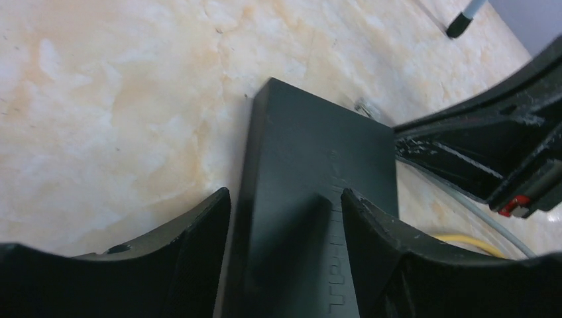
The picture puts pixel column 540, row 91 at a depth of 156 mm.
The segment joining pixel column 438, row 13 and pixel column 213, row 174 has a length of 363 mm.
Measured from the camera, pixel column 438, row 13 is 358 mm away.
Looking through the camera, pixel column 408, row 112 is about 262 mm away.
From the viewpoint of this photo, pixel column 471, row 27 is 400 mm away.
